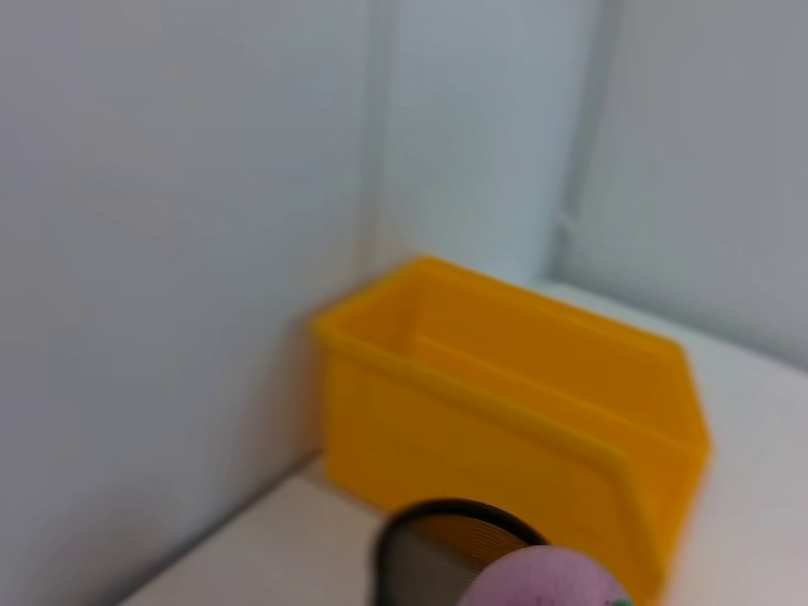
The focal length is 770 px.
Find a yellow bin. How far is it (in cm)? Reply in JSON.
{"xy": [422, 426], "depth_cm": 42.6}
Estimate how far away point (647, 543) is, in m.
0.378
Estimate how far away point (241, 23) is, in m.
0.332
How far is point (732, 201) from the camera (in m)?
0.724
